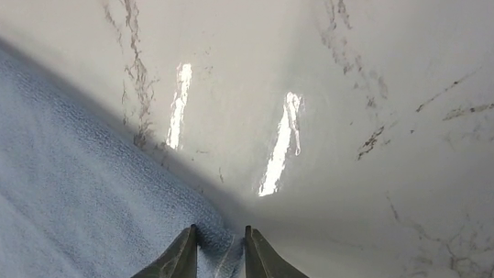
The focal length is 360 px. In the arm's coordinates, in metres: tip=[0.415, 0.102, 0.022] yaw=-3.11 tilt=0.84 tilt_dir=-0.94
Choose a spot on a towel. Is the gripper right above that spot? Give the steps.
Towel: pixel (66, 209)
Spot straight below the gripper: (226, 236)
Gap right in the picture ≈ -0.115 m
Gap up in the picture ≈ -0.003 m
Picture right, in the arm's axes = (cos(yaw), sin(yaw)) = (cos(-3.11), sin(-3.11)) = (-1.000, -0.032)
Picture up, in the arm's axes = (-sin(yaw), cos(yaw)) = (0.032, -1.000)
Move = gap right × picture right + gap up × picture up = -0.115 × (-1.000, -0.032) + (-0.003) × (0.032, -1.000) = (0.115, 0.007) m
Goal = tip + move = (0.415, 0.102) + (0.115, 0.007) = (0.530, 0.109) m
Length of the move = √(0.115² + 0.007²) = 0.115 m
Lined up (within 0.02 m)? 0.115 ≥ 0.02, so no
